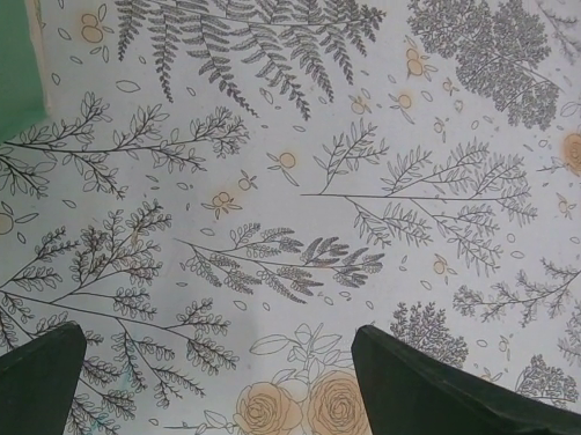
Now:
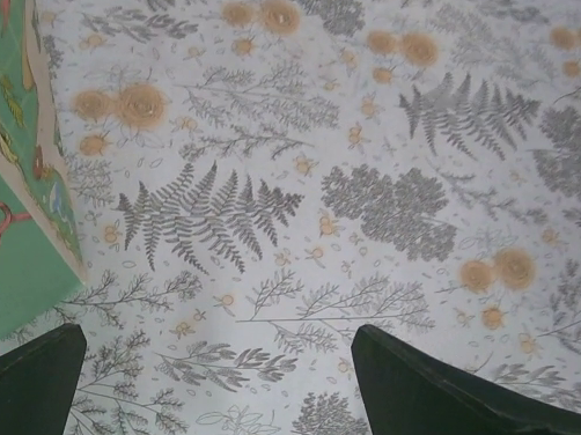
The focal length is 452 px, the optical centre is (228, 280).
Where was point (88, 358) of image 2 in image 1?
[64, 247]
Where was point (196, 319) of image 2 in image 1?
[242, 188]
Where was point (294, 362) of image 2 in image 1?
[380, 259]
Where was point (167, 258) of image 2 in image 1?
[192, 83]
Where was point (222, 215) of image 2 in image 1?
[274, 24]
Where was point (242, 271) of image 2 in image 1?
[306, 117]
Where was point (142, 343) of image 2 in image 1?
[158, 223]
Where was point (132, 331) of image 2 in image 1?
[140, 202]
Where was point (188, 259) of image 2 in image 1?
[225, 89]
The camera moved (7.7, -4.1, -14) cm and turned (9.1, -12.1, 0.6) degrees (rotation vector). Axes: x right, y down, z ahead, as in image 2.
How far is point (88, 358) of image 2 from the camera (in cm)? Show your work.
In image 1: (64, 247)
Lens distortion: small
Corrected for the turn = (64, 247) rotated by (-9.1, 12.1, -0.6) degrees = (166, 320)
Shift in x = 166 − 88 = 78 px
Pixels from centre = 166 − 228 = -62 px
Depth = (focal length × move right − pixels from centre × move ahead) / shift = (452 × 7.7 − (-62) × (-14)) / 78 = (3480.4 − 868) / 78 = 2612.4 / 78 = 33.5 cm
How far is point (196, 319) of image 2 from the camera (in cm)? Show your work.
In image 1: (242, 188)
Lens distortion: small
Corrected for the turn = (242, 188) rotated by (-9.1, 12.1, -0.6) degrees = (338, 259)
Shift in x = 338 − 196 = 142 px
Pixels from centre = 338 − 228 = 110 px
Depth = (focal length × move right − pixels from centre × move ahead) / shift = (452 × 7.7 − 110 × (-14)) / 142 = (3480.4 − (-1540)) / 142 = 5020.4 / 142 = 35.4 cm
